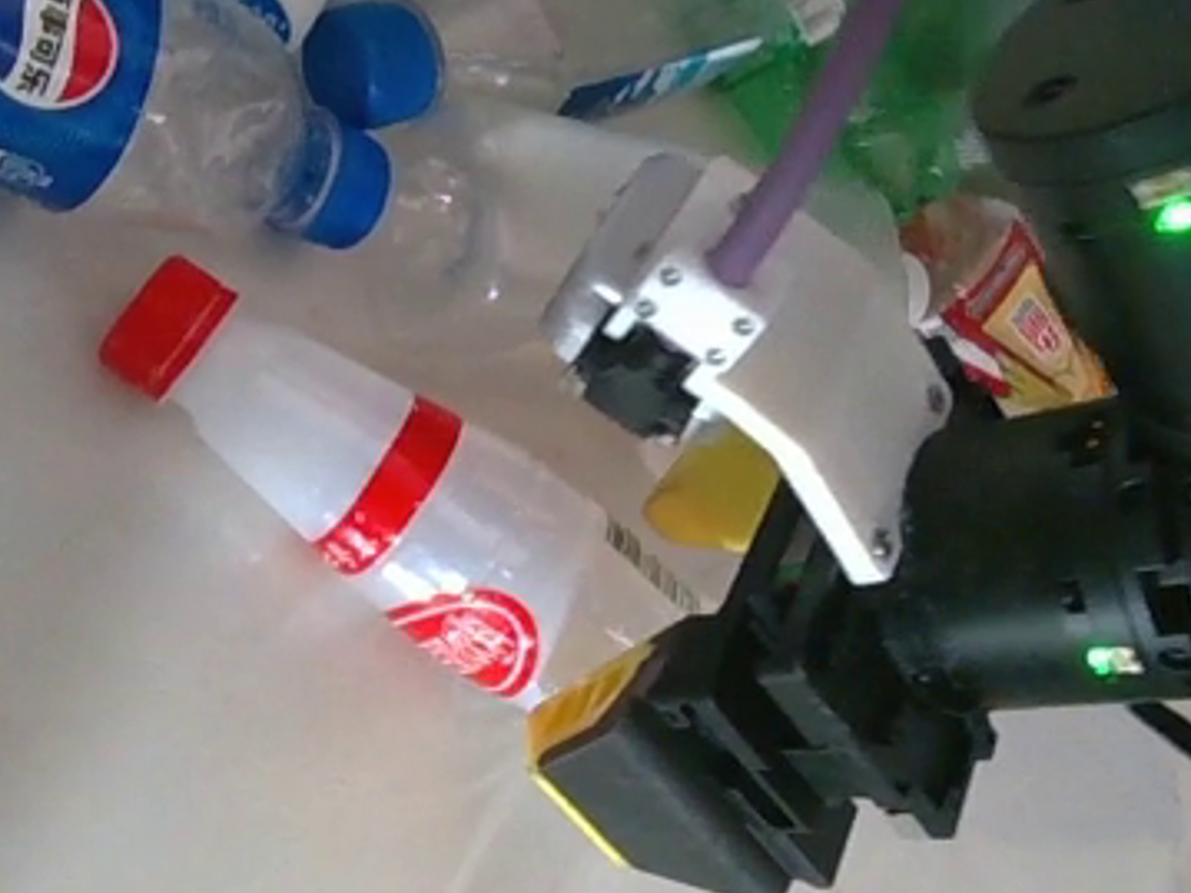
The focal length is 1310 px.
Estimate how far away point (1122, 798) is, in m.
0.56
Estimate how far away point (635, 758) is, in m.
0.24
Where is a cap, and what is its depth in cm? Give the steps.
Position in the image: (174, 317)
Opposite edges: (126, 379), (206, 273)
Span in pixels = √((206 − 126)² + (379 − 273)²) = 133 px
Real span ≈ 2.9 cm
Distance = focal length × real span / span in pixels = 1310 × 2.9 / 133 = 28.6 cm
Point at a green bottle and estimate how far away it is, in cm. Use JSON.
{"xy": [904, 137], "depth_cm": 44.4}
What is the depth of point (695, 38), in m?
0.38
